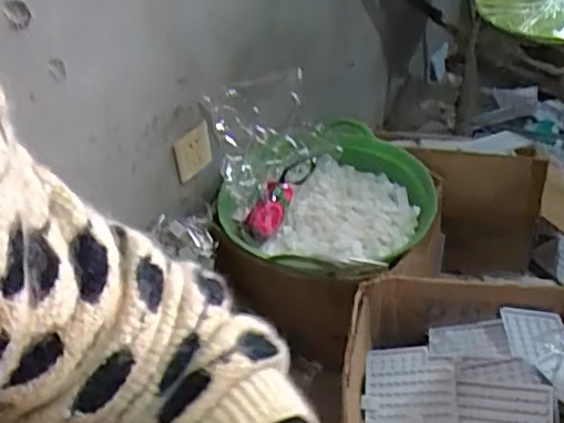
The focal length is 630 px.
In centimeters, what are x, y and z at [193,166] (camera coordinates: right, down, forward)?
(-16.0, -8.1, 112.5)

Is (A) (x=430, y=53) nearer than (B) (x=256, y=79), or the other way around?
(B) (x=256, y=79)

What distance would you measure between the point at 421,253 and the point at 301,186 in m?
0.386

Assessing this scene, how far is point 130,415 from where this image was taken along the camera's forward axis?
0.962 feet

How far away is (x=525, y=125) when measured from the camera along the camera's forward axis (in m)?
1.777

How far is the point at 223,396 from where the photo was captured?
11.77 inches

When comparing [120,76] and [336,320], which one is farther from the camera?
[336,320]

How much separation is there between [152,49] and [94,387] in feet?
2.542

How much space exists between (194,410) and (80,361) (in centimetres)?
6.2

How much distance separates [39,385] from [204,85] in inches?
35.09

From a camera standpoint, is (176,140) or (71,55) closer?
(71,55)

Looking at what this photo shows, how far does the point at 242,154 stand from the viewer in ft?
3.773

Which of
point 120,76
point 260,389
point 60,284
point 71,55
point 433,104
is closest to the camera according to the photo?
point 60,284

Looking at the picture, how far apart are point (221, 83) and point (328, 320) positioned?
45.1cm

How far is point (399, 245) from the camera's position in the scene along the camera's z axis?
108.5 centimetres

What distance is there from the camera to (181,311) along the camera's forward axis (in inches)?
12.28

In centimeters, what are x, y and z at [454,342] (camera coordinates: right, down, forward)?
(27.2, 20.7, 99.9)

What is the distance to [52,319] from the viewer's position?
0.817 feet

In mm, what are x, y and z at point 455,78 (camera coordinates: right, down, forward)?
(587, -451, 2120)

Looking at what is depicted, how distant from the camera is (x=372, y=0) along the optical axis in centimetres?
155.8

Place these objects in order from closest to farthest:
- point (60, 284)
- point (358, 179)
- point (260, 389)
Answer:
1. point (60, 284)
2. point (260, 389)
3. point (358, 179)

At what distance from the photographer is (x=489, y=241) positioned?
4.312ft

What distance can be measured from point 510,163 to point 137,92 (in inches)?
28.24
